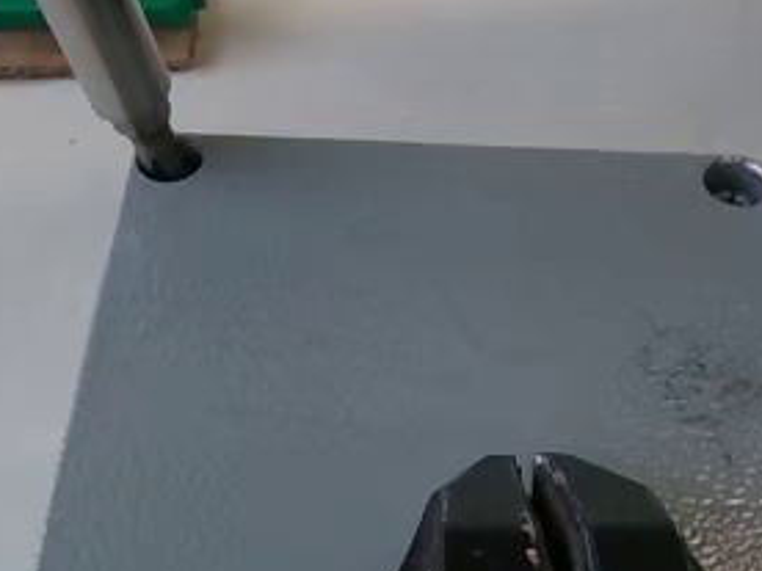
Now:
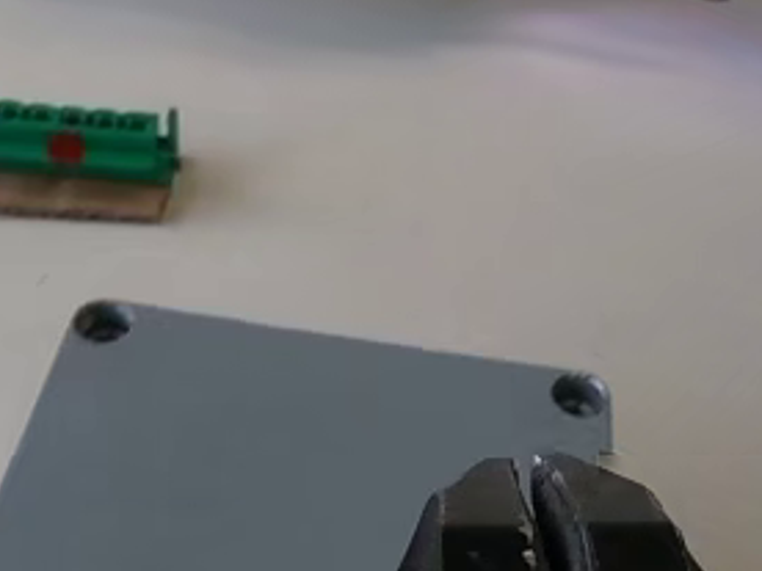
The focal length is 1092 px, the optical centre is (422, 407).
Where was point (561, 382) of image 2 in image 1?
[712, 170]
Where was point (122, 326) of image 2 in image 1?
[192, 161]
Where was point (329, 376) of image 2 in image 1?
[443, 191]
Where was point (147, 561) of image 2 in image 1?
[271, 424]
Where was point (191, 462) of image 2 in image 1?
[301, 305]
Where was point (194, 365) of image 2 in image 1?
[284, 195]
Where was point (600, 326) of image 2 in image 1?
[699, 128]
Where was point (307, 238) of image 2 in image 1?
[359, 66]
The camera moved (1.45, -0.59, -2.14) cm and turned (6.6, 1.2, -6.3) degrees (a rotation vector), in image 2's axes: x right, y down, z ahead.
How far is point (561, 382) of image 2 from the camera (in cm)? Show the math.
Match in image 1: (712, 170)
Lens distortion: small
Without the rotation = (712, 170) rotated by (-6.6, -1.2, 6.3) degrees = (700, 331)
Parallax in x = 700 - 561 = 139 px
Pixels from centre = 700 - 422 = 278 px
Depth = (focal length · move right - pixels from centre · move ahead) / parallax = (1092 · 1.45 - 278 · (-2.14)) / 139 = (1583.4 - (-594.92)) / 139 = 2178.32 / 139 = 15.7 cm
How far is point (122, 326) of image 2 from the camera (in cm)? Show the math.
Match in image 1: (192, 161)
Lens distortion: small
Without the rotation = (192, 161) rotated by (-6.6, -1.2, 6.3) degrees = (194, 265)
Parallax in x = 194 - 122 = 72 px
Pixels from centre = 194 - 422 = -228 px
Depth = (focal length · move right - pixels from centre · move ahead) / parallax = (1092 · 1.45 - (-228) · (-2.14)) / 72 = (1583.4 - 487.92) / 72 = 1095.48 / 72 = 15.2 cm
